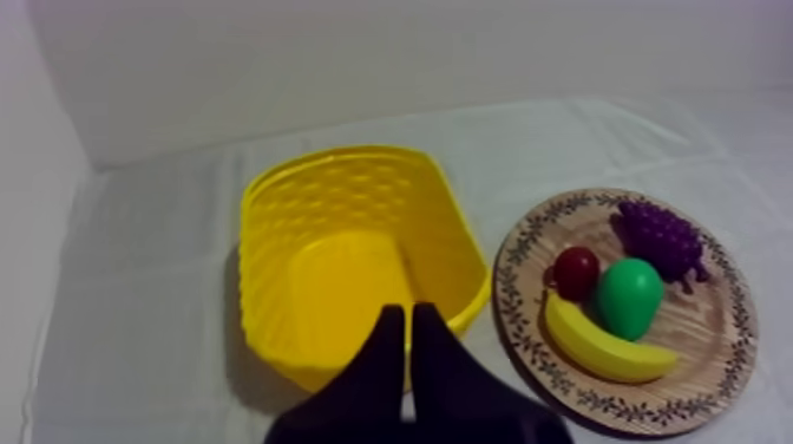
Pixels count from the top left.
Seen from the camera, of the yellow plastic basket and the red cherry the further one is the yellow plastic basket.
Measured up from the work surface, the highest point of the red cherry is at 4.6 cm.
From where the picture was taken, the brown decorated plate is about 40.9 cm away.
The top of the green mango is 6.2 cm above the work surface.
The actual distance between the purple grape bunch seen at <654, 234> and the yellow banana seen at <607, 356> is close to 17.2 cm.
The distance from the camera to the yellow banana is 36.8 cm.
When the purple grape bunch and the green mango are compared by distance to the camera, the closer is the green mango.
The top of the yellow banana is 3.8 cm above the work surface.
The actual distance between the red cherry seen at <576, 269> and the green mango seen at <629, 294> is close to 6.1 cm.
